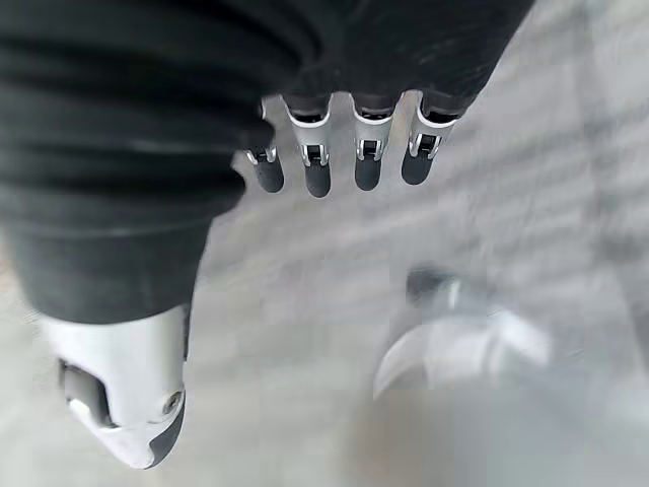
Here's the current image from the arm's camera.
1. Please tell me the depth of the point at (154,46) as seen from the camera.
Estimated at 0.041 m.
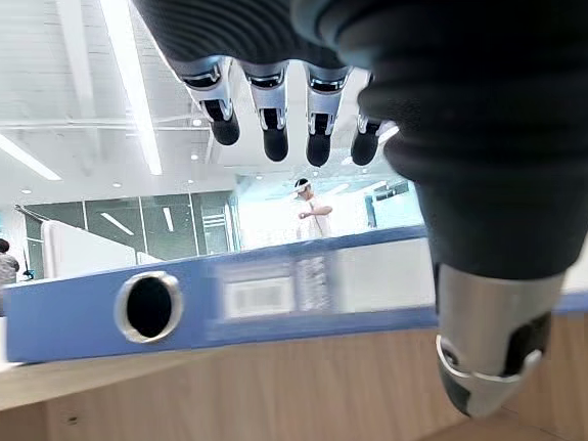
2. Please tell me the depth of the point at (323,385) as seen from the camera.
Estimated at 0.138 m.
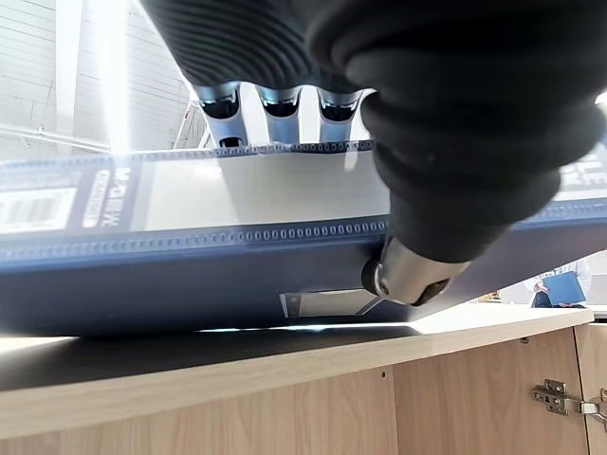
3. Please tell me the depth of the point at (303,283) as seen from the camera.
Estimated at 0.117 m.
